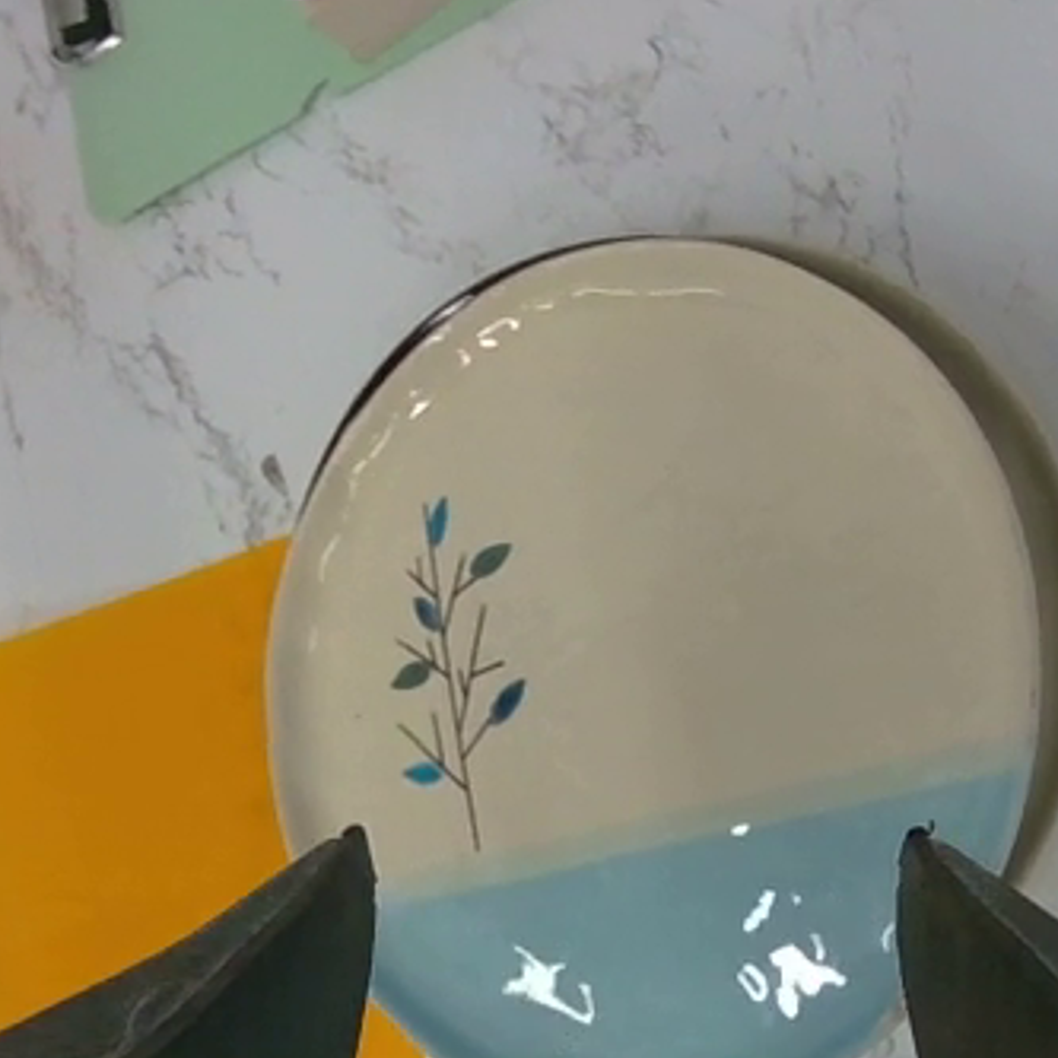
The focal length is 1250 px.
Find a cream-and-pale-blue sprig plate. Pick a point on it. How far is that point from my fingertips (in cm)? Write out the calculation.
Where the fingertips would meet: pixel (632, 869), depth ≈ 14.9 cm
Cream-and-pale-blue sprig plate: pixel (659, 605), depth ≈ 28.6 cm
Forward = object depth - fingertip depth = 28.6 - 14.9 = 13.7 cm
Right of the fingertips ≈ 0.4 cm
Down from the fingertips ≈ -4.1 cm
Straight-line distance = √(forward² + right² + down²) = √(13.7² + 0.4² + (-4.1)²) = 14.3 cm
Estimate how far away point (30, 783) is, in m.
0.429
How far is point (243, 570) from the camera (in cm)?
39.7
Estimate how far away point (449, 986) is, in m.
0.311
